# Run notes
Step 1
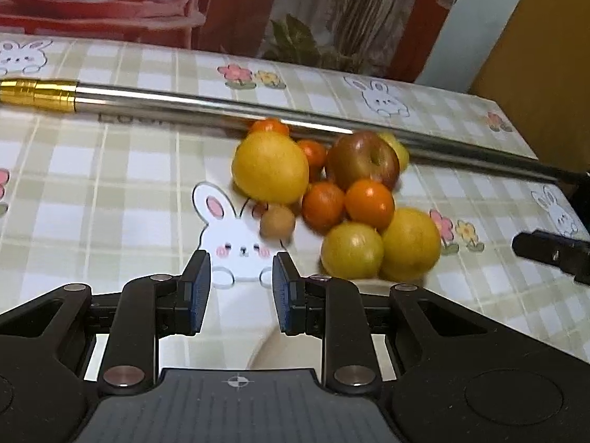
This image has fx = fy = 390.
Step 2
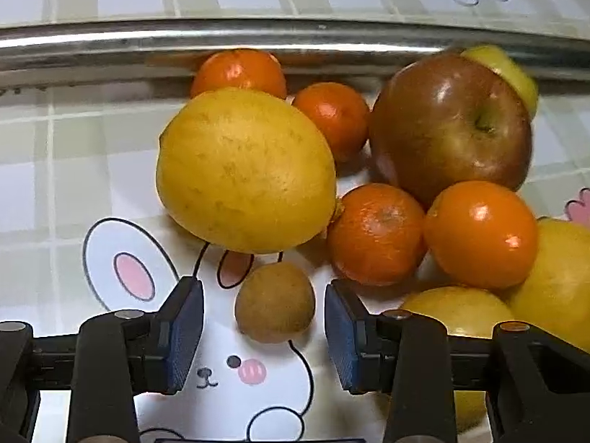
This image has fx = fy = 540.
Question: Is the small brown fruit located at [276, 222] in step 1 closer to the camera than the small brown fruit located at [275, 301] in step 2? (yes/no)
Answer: no

